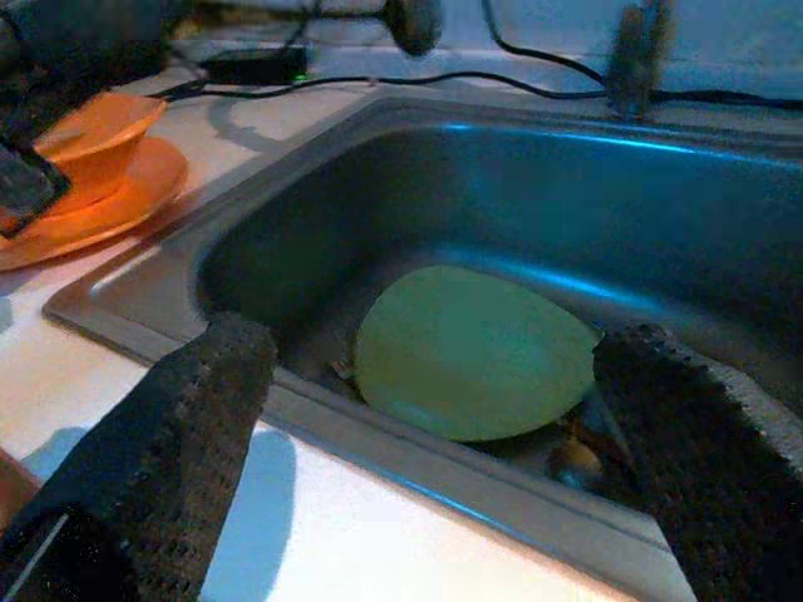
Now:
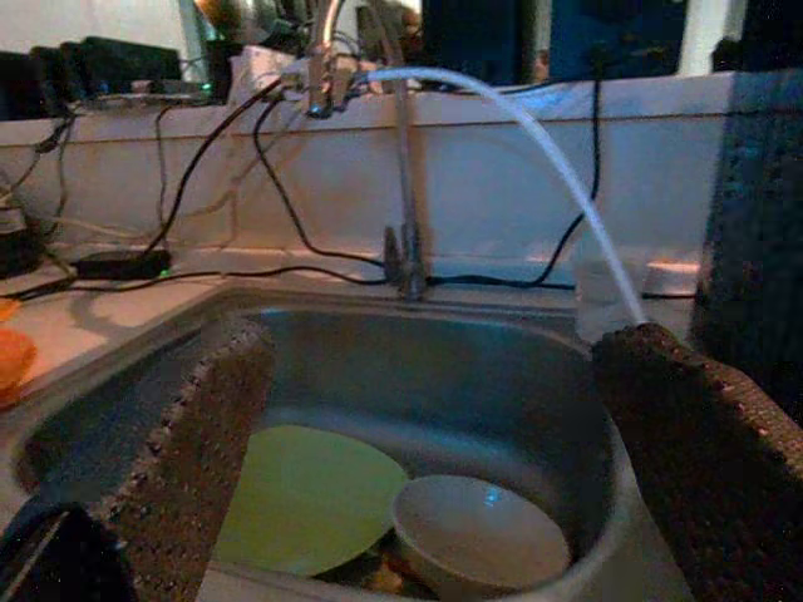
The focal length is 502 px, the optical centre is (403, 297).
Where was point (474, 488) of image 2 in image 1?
hidden
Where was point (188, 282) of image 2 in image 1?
[332, 89]
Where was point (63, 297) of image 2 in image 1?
[199, 103]
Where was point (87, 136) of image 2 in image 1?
out of view
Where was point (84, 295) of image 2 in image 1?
[219, 101]
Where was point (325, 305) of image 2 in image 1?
[510, 124]
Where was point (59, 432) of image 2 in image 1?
[227, 257]
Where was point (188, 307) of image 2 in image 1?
[340, 120]
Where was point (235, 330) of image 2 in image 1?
on the gripper
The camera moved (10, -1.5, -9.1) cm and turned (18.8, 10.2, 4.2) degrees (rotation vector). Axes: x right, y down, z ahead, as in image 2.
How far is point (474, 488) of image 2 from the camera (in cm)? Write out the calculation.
Same point in image 1: hidden, so can't triangulate
Depth by eye ≈ 49.9 cm
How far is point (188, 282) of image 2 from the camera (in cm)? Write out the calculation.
Same point in image 1: (332, 89)
Lens distortion: small
Corrected for the turn = (332, 89) rotated by (-18.8, -10.2, -4.2) degrees = (237, 269)
Disparity in x = 237 - 188 = 49 px
Pixels from centre = 237 - 403 = -166 px
Depth = (focal length * move right - pixels from centre * move ahead) / disparity = (502 * 10 - (-166) * (-9.1)) / 49 = (5020 - 1510.6) / 49 = 3509.4 / 49 = 71.6 cm
